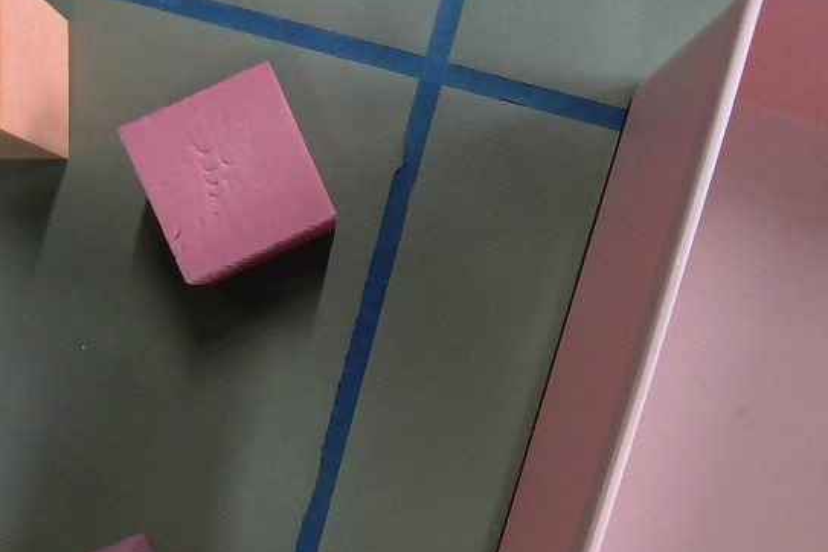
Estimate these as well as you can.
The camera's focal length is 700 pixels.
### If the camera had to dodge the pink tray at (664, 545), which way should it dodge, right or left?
Left

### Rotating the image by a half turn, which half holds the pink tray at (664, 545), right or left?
Left

